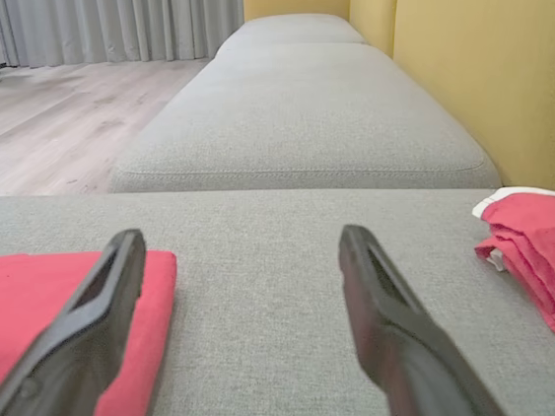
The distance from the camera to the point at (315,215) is 0.418 metres.
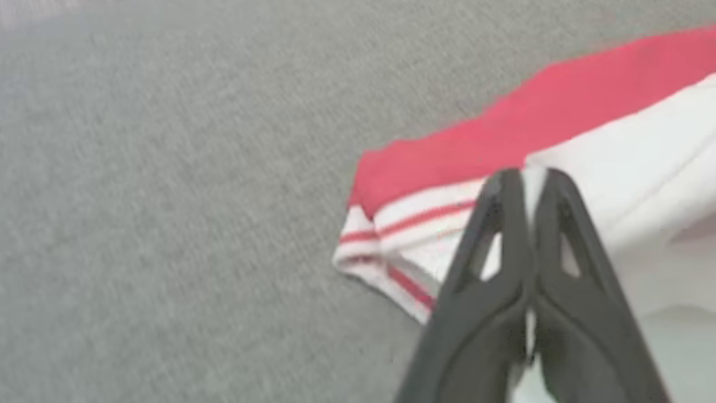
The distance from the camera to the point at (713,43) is 0.222 metres.
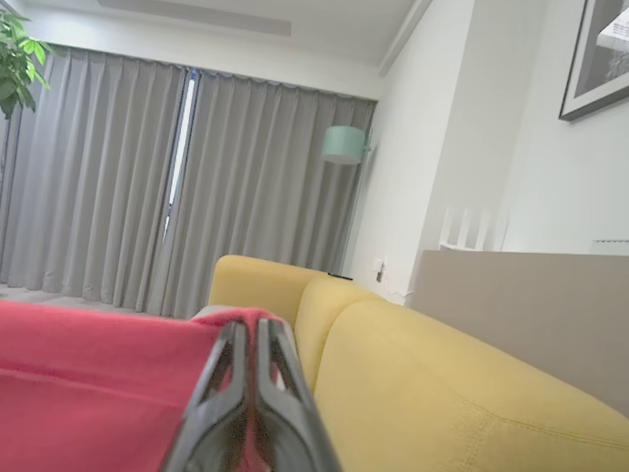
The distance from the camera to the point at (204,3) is 3.237 metres.
